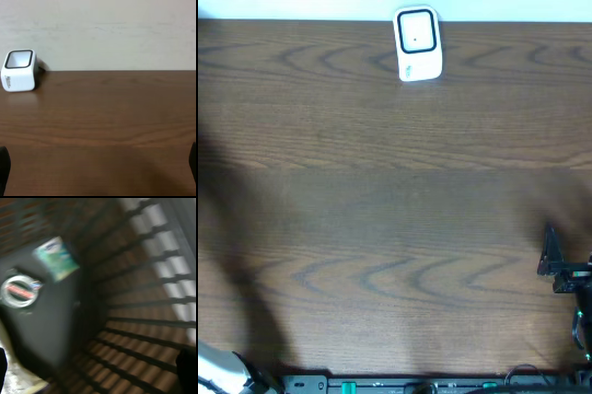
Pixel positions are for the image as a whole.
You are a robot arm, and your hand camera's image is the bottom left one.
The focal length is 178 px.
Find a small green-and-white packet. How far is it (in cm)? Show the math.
Pixel: (55, 258)
Edge pixels: (44, 242), (68, 275)
Span in pixels = sqrt((68 - 44)^2 + (275 - 242)^2) = 41 px
True span: about 8.1 cm
Depth = focal length * true span / span in pixels = 178 * 8.1 / 41 = 35.2 cm
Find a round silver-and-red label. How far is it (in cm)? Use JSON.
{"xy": [21, 291], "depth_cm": 34.2}
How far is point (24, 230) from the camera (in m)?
0.277
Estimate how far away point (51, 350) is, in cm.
36.3
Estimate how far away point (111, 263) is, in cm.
29.8
